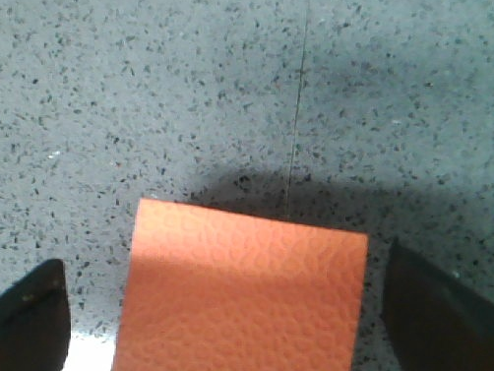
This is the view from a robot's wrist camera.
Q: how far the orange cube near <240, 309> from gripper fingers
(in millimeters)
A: 9mm.
